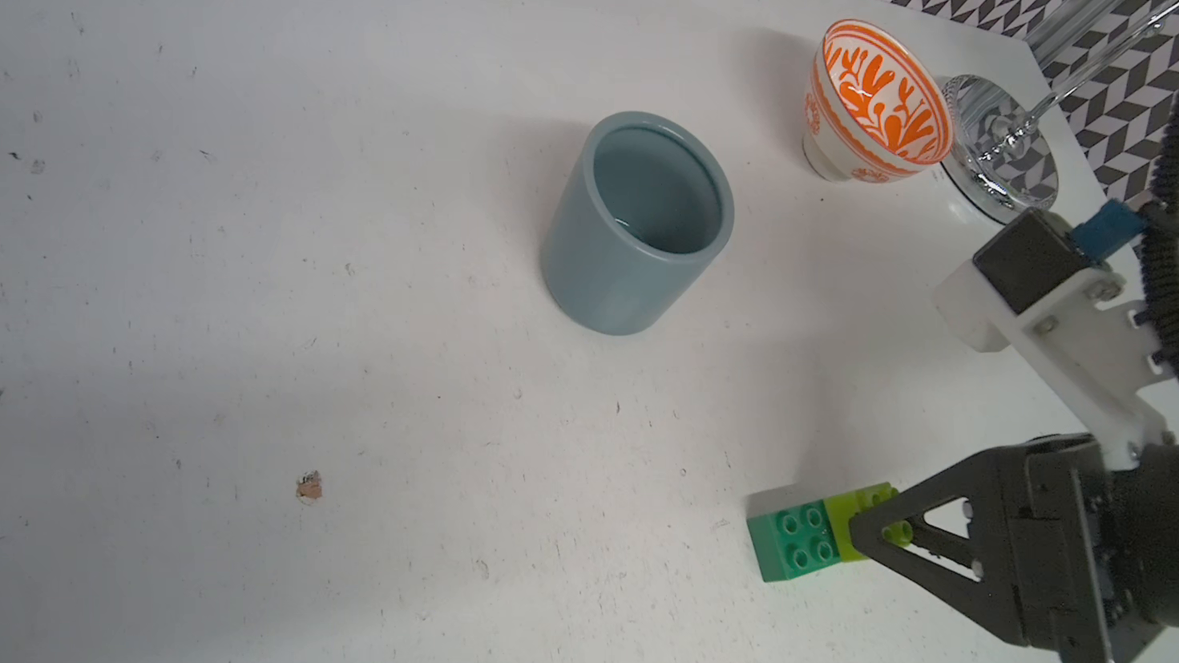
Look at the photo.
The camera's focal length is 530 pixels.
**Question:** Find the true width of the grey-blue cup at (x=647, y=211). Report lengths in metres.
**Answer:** About 0.072m

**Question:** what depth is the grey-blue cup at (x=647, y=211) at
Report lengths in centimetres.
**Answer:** About 29.1cm

